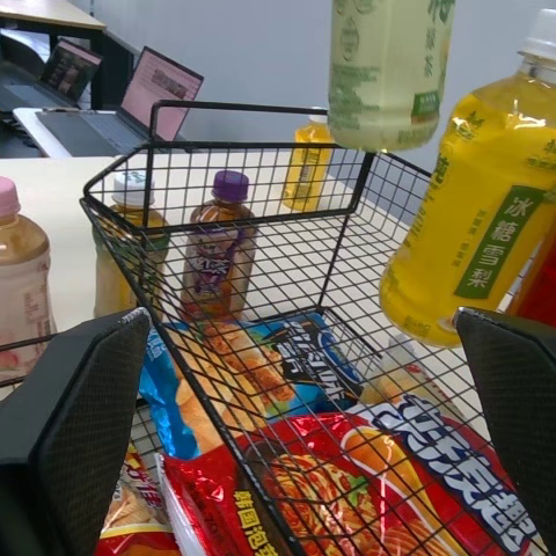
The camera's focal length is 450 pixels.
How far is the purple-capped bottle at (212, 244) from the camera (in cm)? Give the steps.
True size ≈ 5.6 cm
Edges: (189, 242), (255, 250)
Apparent size = √((255 − 189)² + (250 − 242)²) = 66 px
Distance = focal length × true size ÷ apparent size = 450 × 5.6 ÷ 66 = 38.2 cm
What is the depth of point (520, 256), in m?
0.193
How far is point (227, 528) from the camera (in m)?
0.202
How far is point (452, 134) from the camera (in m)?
0.196
